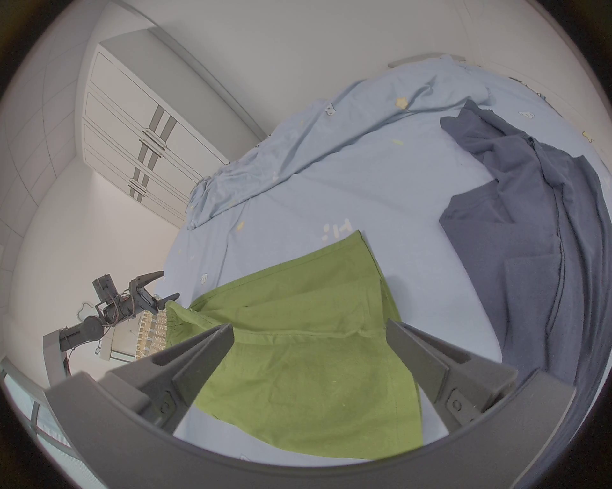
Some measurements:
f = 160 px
how much farther is the point at x=330, y=125 compared to the point at x=373, y=217
Roughly is fine.
=> 14 centimeters.
Along the viewing direction, how far away is the point at x=296, y=357? Roughly is fine.
=> 17 centimeters.
Depth-wise, which is further back, the point at x=282, y=156 or the point at x=225, y=339?
=> The point at x=282, y=156.
Does the point at x=206, y=117 appear closer to the camera than the point at x=390, y=253 in this picture? Return a boolean.
=> False
